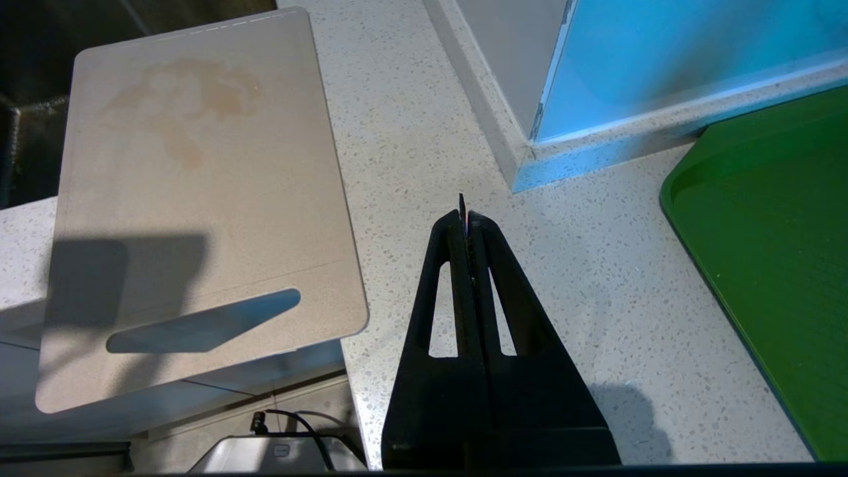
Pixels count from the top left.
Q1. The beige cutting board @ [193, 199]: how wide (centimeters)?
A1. Approximately 25.9 centimeters.

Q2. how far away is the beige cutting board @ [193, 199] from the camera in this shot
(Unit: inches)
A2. It's roughly 15.1 inches from the lens.

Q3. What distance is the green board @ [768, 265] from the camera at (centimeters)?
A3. Somewhere near 33.9 centimeters.

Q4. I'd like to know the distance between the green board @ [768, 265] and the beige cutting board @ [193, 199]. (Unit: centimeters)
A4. That's roughly 49.3 centimeters.

